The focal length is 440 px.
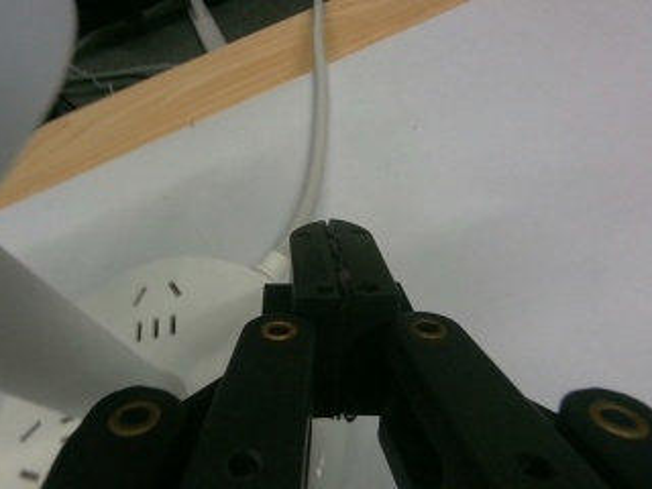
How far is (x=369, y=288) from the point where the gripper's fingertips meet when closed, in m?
0.032

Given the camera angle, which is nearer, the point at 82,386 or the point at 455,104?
the point at 82,386

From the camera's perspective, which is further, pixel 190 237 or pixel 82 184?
pixel 82 184

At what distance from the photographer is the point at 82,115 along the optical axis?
0.308 meters

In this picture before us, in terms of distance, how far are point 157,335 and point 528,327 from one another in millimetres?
134

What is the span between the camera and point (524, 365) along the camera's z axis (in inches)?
6.38

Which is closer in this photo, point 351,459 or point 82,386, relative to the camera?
point 82,386

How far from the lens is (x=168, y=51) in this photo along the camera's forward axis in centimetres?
154.8

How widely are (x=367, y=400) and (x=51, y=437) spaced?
4.50 inches

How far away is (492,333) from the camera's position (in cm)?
17.0

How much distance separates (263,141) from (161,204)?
0.064 meters

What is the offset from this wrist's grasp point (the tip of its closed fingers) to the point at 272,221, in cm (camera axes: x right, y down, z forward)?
(-2.5, -1.9, 9.6)

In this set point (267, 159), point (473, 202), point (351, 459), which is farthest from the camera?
point (267, 159)

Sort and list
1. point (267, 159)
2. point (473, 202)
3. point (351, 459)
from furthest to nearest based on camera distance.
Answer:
point (267, 159), point (473, 202), point (351, 459)

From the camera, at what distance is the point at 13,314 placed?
7.5cm

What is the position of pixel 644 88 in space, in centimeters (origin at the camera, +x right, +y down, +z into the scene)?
(15.2, -7.5, 22.6)

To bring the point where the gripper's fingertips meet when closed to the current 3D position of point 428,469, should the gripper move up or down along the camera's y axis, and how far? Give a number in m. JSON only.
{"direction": "down", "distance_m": 0.025}

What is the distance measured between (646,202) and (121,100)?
1.039ft

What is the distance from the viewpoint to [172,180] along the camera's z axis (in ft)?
0.764

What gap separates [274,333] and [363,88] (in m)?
0.209

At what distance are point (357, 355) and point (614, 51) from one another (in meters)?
0.246

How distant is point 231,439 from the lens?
51mm

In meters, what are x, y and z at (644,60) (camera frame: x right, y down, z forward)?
(0.159, -0.093, 0.236)

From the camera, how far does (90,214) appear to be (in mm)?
227

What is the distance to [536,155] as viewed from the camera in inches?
8.33

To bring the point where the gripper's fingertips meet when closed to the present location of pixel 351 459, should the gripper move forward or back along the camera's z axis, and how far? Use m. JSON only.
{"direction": "forward", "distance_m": 0.038}

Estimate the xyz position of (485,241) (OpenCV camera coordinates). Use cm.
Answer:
(6.6, -0.1, 19.1)
